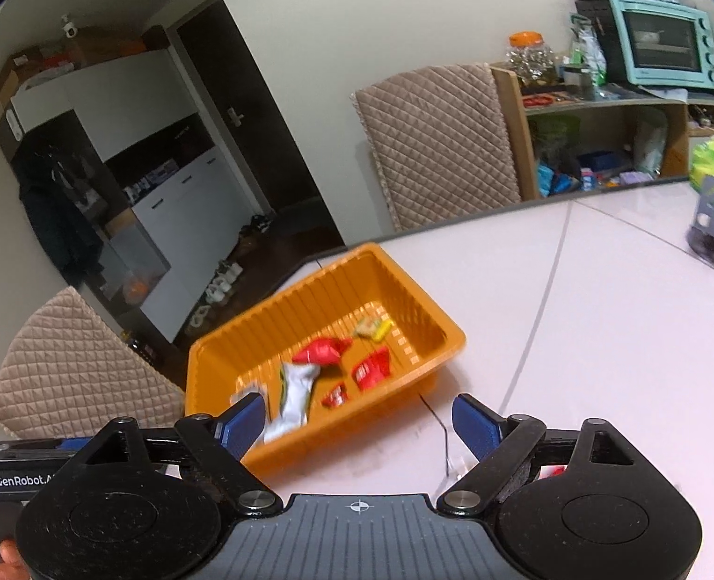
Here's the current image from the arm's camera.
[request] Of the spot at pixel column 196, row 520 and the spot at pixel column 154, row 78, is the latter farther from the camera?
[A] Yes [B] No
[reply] A
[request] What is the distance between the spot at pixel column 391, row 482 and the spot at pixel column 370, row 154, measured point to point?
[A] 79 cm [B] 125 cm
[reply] B
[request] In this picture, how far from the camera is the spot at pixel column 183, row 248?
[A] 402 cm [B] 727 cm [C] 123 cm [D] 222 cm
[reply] D
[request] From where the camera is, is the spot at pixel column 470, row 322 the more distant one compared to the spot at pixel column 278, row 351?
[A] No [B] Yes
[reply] A
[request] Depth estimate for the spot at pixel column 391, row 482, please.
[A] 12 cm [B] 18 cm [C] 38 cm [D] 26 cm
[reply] D
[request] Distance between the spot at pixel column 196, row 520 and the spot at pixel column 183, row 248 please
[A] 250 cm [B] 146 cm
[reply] A
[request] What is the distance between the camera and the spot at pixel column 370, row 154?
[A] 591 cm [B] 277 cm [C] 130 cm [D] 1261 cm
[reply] C
